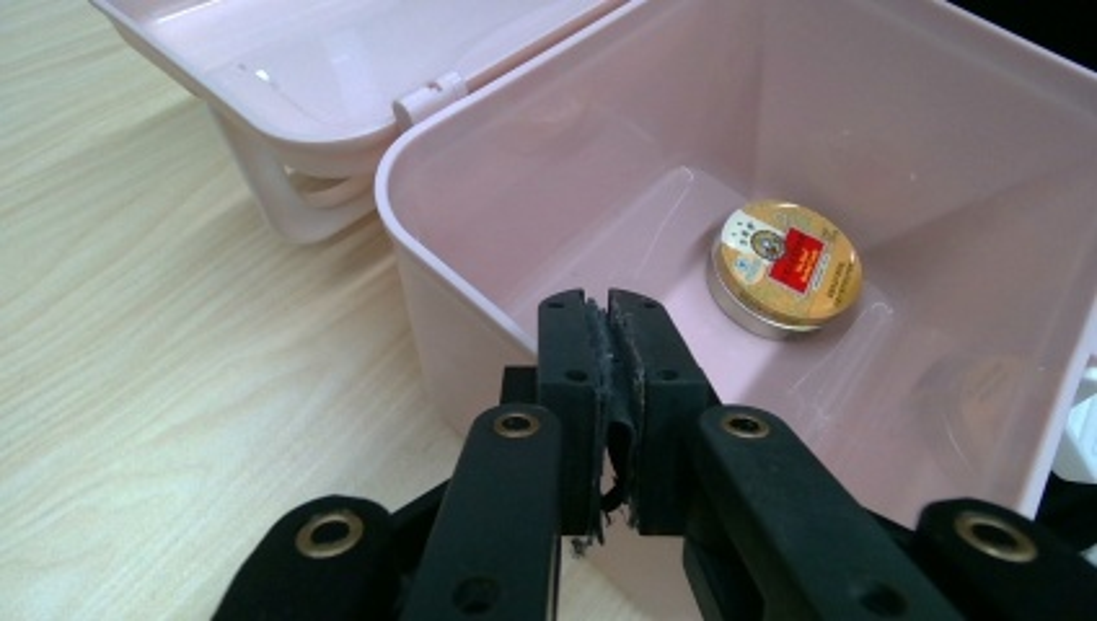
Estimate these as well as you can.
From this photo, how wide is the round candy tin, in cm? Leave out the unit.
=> 6.5
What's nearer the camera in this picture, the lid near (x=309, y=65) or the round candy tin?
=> lid
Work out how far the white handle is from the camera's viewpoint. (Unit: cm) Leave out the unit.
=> 23.7
